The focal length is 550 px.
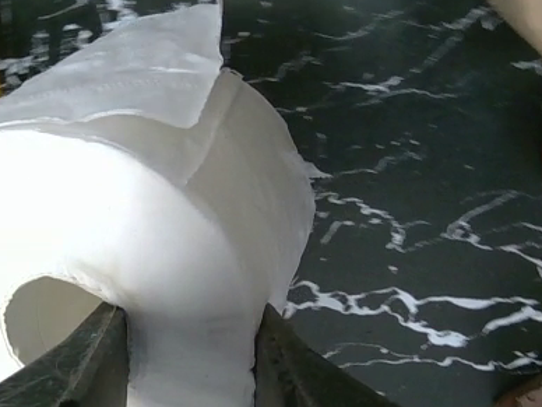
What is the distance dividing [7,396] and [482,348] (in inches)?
12.28

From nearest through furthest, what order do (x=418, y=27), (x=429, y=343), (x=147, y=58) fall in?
(x=147, y=58)
(x=418, y=27)
(x=429, y=343)

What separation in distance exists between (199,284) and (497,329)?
0.850 feet

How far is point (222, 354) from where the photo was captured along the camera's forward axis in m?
0.124

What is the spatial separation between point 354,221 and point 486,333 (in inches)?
4.06

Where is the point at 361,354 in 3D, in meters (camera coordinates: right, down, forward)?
(0.057, 0.096, 0.353)

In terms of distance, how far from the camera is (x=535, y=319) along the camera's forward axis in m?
0.320

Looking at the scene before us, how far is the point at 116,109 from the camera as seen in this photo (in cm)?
13.6

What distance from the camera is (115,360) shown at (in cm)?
10.8

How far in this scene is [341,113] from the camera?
11.36 inches

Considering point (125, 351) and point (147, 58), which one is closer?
point (125, 351)

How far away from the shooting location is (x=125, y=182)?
0.361 feet

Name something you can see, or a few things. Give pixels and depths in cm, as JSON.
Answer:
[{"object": "white roll", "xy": [83, 197], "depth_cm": 11.3}]

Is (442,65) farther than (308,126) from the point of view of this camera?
No

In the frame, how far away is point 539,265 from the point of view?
0.305m

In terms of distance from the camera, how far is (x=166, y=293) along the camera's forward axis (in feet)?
0.393

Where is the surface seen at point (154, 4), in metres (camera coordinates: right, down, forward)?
(-0.060, -0.101, 0.280)

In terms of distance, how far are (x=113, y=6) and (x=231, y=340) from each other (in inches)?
8.73
